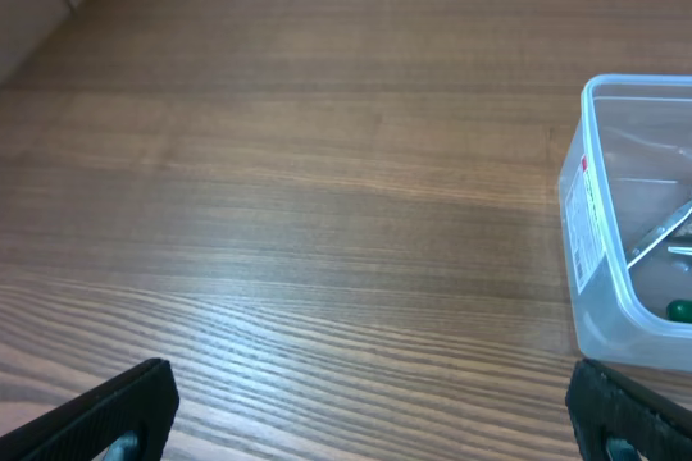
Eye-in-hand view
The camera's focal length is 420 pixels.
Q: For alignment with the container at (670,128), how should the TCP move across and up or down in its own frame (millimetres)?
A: right 220, up 6
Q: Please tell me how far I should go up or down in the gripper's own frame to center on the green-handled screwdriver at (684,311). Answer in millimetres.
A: down 105
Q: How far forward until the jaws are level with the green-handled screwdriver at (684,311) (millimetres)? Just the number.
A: 165
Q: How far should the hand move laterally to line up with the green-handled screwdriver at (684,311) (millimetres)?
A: right 217
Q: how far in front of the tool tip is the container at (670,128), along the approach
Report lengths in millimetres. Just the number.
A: 240
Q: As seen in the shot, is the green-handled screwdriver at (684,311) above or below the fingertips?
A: above
